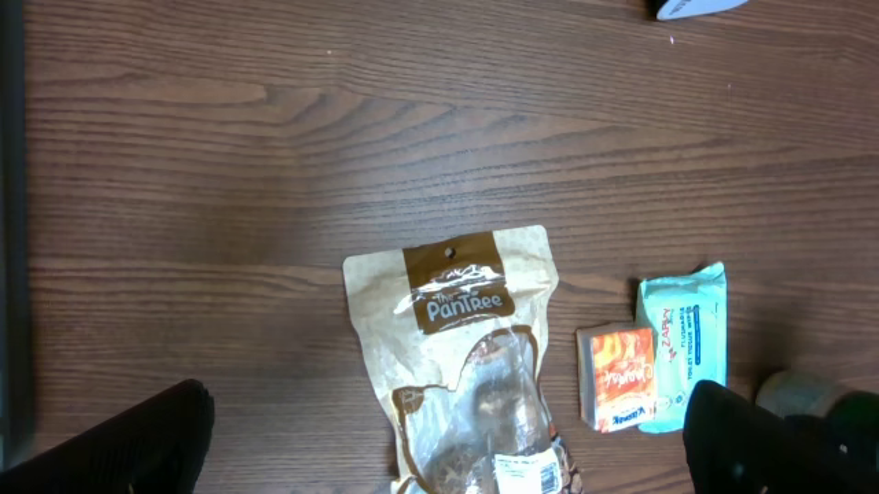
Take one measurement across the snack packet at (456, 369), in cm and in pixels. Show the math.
Actual size ≈ 12.6 cm
Edge pixels: (371, 379), (540, 361)
Size in pixels = √((540 - 371)² + (379 - 361)²) = 170 px
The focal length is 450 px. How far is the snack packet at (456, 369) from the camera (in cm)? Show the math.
Distance = focal length × actual size / size in pixels = 450 × 12.6 / 170 = 33.4 cm
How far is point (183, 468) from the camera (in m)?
0.08
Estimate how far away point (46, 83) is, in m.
0.28
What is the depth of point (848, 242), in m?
0.40
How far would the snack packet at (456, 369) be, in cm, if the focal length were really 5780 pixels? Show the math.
Distance = focal length × actual size / size in pixels = 5780 × 12.6 / 170 = 428.4 cm
